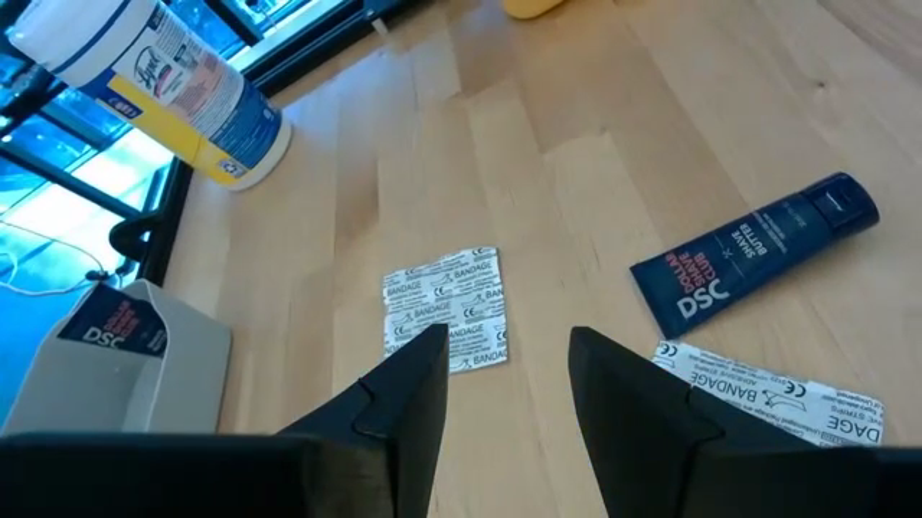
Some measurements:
How wide is the tube at (706, 274), for grasping purposes in mm? A rough figure will do. Digits only.
Answer: 32
Distance of the tube at (706, 274) relative to the silvery bandage packet at (447, 292) in mm? A rough figure will do. Digits only.
Answer: 157
Depth estimate for the tube at (706, 274), please. Use mm. A rough figure will do. Digits only.
Answer: 229
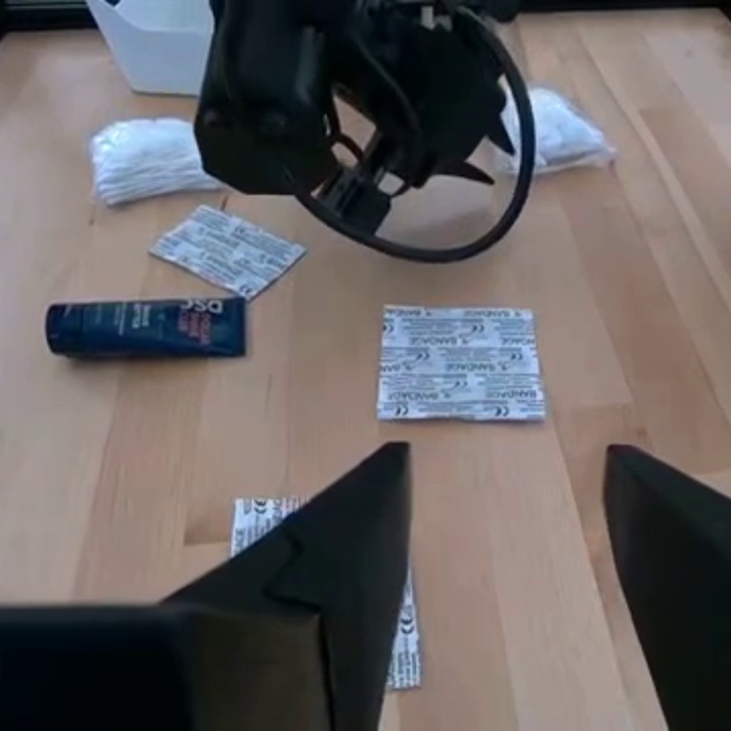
How wide is the small dark tube at (157, 327), for grasping purposes in mm? A rough figure will do. Digits only.
Answer: 32
Distance of the silvery bandage packet at (220, 246) relative to the small dark tube at (157, 327) in mm? A rough figure will do. Digits only.
Answer: 89
Depth estimate for the silvery bandage packet at (220, 246), please. Use mm. A rough figure will do. Digits only.
Answer: 435
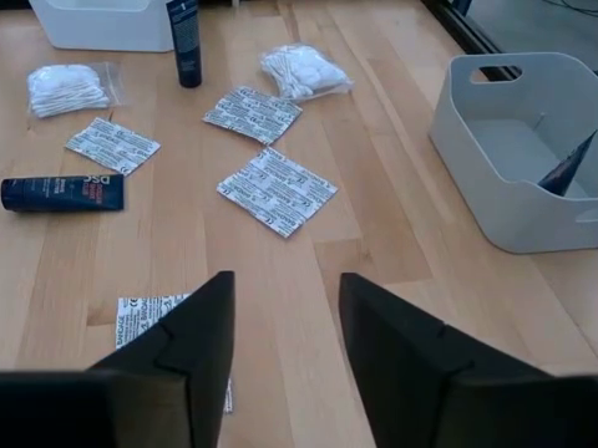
Depth estimate for the small dark tube at (71, 193), please. Use mm. A rough figure will do. Digits only.
Answer: 366
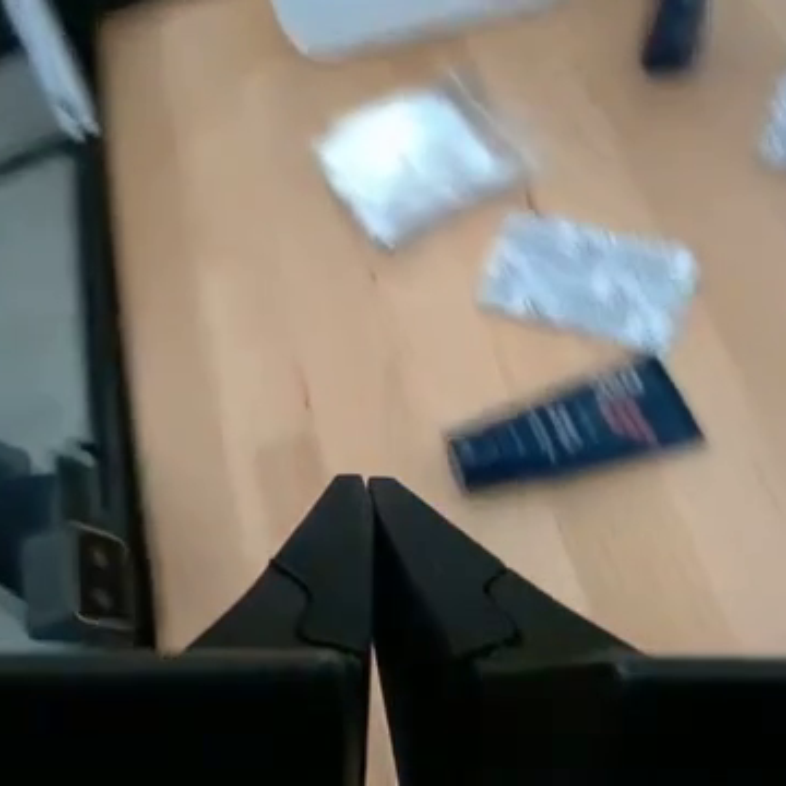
Depth estimate for the small dark tube at (616, 418), please. Use mm. A rough figure will do. Digits only.
Answer: 299
